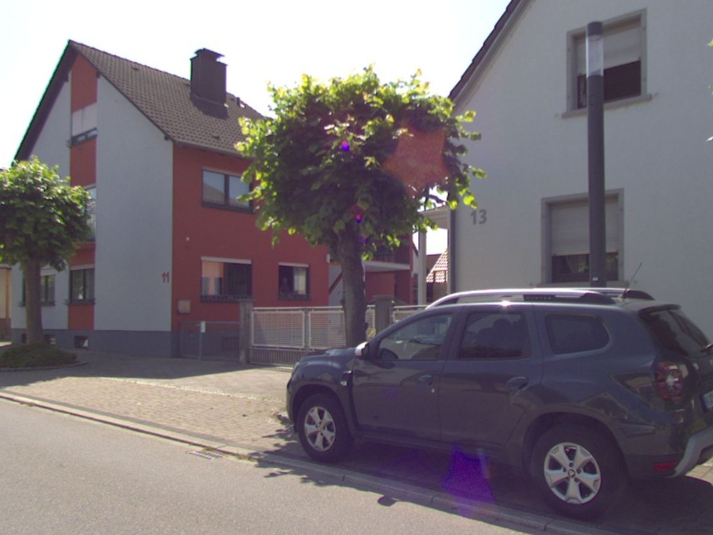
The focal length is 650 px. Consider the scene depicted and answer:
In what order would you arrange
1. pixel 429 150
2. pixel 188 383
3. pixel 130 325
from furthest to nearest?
1. pixel 130 325
2. pixel 188 383
3. pixel 429 150

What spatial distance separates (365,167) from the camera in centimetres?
829

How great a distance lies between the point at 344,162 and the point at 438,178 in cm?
134

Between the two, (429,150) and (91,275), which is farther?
(91,275)

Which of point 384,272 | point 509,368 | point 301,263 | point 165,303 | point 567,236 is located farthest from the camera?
point 384,272

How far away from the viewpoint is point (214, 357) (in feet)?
57.0

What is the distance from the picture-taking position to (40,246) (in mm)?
16201

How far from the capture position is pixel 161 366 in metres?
16.5

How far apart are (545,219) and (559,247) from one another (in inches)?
20.2

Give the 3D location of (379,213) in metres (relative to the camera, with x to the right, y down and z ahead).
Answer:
(0.31, -0.69, 8.49)

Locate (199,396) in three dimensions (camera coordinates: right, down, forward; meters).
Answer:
(-2.68, 2.14, 11.06)

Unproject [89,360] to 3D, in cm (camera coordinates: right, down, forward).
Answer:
(-758, 258, 1848)

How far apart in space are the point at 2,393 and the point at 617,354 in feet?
36.5

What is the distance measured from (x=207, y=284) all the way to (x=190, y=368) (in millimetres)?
4644

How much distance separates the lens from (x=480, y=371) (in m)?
5.28

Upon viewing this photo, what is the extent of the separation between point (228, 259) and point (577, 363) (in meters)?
16.3

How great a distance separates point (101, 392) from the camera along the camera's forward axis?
11.8 metres

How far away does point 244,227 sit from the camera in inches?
811

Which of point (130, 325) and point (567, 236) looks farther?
point (130, 325)

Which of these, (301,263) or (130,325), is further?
(301,263)

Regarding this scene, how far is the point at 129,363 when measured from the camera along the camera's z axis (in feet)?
56.7

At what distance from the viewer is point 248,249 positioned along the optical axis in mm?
20705

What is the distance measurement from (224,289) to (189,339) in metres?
4.14
